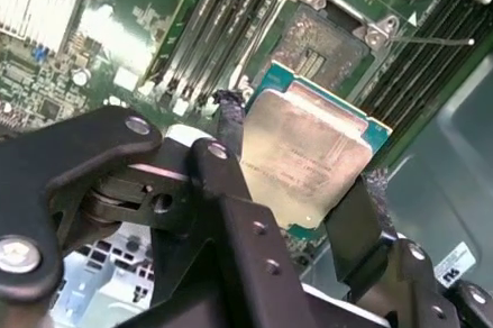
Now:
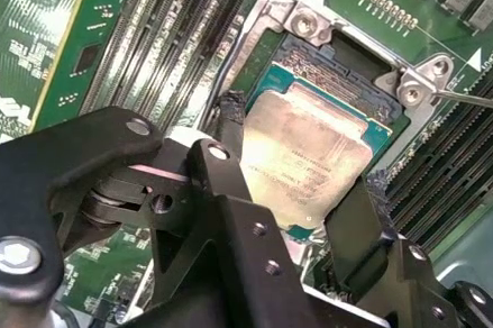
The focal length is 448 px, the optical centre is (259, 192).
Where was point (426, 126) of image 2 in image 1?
[385, 61]
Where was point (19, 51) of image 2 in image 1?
[138, 13]
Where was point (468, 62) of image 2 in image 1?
[408, 20]
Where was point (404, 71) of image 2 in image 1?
[370, 25]
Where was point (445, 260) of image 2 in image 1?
[400, 157]
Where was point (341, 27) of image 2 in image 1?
out of view
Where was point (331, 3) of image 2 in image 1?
out of view
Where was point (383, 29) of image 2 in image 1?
[356, 0]
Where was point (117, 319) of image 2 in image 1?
hidden
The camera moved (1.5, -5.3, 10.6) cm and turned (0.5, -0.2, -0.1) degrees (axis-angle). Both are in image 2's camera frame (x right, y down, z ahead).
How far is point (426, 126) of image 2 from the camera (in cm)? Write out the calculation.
In image 1: (385, 61)
Lens distortion: small
Corrected for the turn = (385, 61) rotated by (-0.5, 0.2, 0.1) degrees = (387, 65)
Disparity in y = 65 - 126 = -61 px
Pixels from centre = 65 - 192 = -127 px
Depth = (focal length * move down - pixels from centre * move ahead) / disparity = (448 * (-5.3) - (-127) * 10.6) / (-61) = (-2374.4 - (-1346.2)) / (-61) = -1028.2 / (-61) = 16.9 cm
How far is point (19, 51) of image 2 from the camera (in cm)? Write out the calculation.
In image 1: (138, 13)
Lens distortion: small
Corrected for the turn = (138, 13) rotated by (-0.5, 0.2, 0.1) degrees = (140, 17)
Disparity in x = 140 - 19 = 121 px
Pixels from centre = 140 - 259 = -119 px
Depth = (focal length * move right - pixels from centre * move ahead) / disparity = (448 * 1.5 - (-119) * 10.6) / 121 = (672 - (-1261.4)) / 121 = 1933.4 / 121 = 16.0 cm
